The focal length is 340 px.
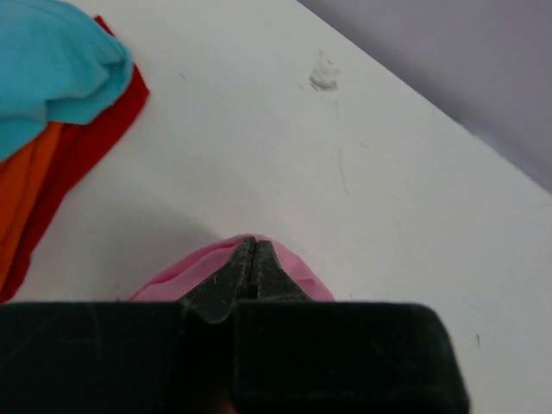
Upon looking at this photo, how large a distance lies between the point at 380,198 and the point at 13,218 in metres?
0.265

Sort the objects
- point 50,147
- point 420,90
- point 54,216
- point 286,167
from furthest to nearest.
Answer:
point 420,90 → point 286,167 → point 54,216 → point 50,147

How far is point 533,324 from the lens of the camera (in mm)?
305

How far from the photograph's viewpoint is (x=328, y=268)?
27.2 cm

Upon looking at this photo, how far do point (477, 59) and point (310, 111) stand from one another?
14.1 centimetres

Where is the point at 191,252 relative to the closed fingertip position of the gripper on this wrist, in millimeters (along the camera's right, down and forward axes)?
(-52, 14, 101)

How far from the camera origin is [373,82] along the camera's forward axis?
1.021 feet

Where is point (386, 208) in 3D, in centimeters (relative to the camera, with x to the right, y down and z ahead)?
(10.1, -0.2, 29.2)

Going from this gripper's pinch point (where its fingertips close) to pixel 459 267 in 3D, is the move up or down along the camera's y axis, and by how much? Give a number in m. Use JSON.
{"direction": "down", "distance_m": 0.034}

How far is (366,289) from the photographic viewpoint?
276mm

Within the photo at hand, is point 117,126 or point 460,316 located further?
point 460,316

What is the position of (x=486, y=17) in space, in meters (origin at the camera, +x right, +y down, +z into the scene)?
(0.158, -0.140, 0.243)

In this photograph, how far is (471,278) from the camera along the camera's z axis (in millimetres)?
299

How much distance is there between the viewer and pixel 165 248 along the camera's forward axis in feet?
0.812

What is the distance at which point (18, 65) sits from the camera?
0.171 meters

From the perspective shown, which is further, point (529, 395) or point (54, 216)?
point (529, 395)

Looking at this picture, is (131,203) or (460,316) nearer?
(131,203)

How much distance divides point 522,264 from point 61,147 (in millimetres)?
396

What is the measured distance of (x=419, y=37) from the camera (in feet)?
0.935

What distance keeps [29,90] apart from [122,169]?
0.084 m

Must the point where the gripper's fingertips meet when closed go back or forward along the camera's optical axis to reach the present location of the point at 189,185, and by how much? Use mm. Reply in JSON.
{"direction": "forward", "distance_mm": 109}

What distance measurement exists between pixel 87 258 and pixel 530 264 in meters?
0.383

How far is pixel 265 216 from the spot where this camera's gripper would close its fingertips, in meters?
0.119

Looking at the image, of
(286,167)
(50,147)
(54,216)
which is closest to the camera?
(50,147)

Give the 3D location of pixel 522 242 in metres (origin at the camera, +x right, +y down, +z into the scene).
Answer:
(0.240, 0.031, 0.318)

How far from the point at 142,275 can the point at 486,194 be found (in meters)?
0.312

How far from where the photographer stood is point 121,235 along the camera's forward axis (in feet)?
0.795
